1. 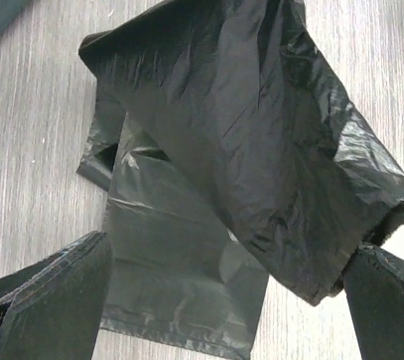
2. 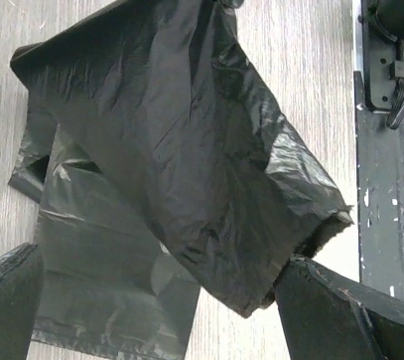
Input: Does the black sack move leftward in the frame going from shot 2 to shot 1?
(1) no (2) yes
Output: (1) no
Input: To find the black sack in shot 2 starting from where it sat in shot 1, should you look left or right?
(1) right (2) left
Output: (2) left
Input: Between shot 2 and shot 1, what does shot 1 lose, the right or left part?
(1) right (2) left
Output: (1) right
